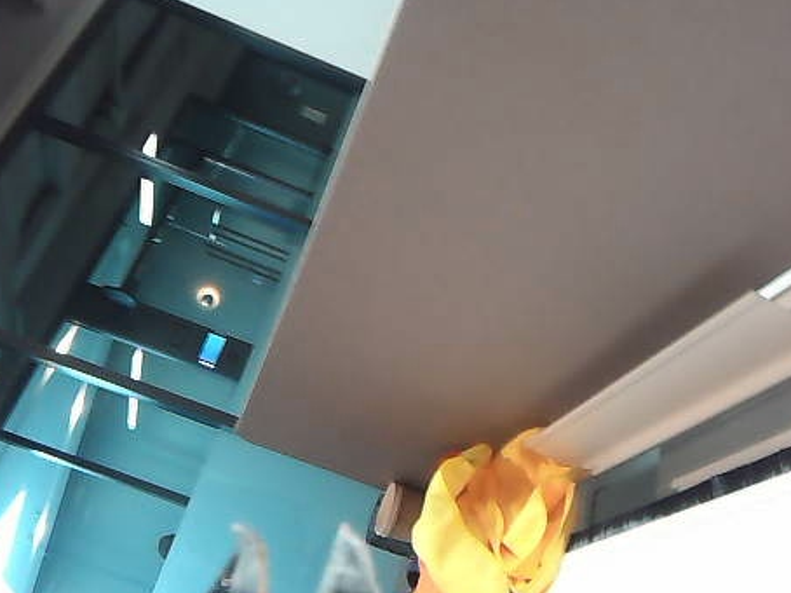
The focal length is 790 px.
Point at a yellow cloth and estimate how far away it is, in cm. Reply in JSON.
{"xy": [490, 538], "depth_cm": 83.6}
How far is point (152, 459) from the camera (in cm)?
497.7
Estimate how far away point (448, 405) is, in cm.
88.7
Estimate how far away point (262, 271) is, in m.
5.701
